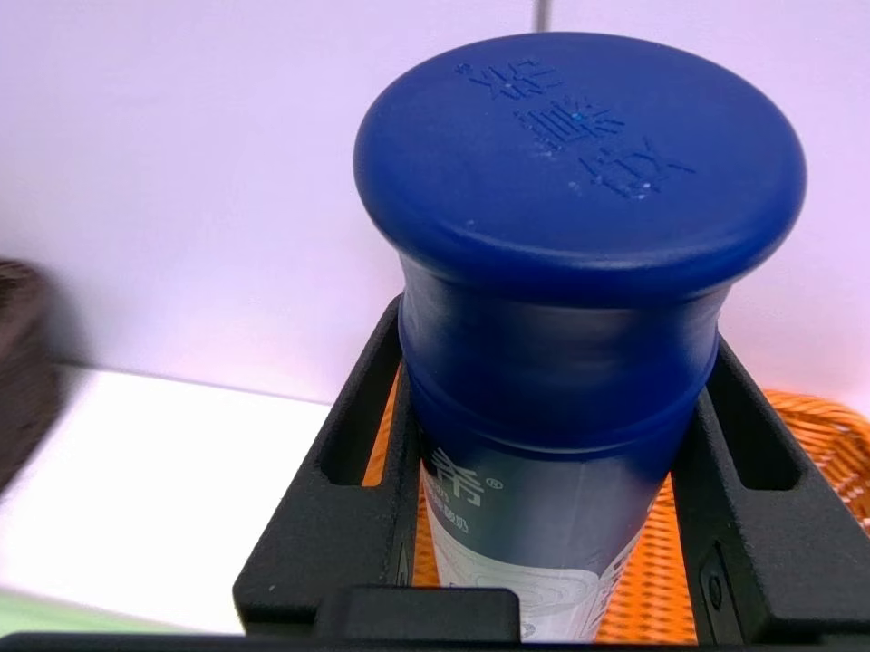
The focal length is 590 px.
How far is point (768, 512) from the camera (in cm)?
7.0
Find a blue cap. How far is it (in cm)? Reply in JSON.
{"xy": [583, 170], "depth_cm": 6.4}
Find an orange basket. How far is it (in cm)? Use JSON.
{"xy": [848, 449], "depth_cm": 32.0}
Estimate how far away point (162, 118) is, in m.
0.303
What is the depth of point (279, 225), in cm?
33.5
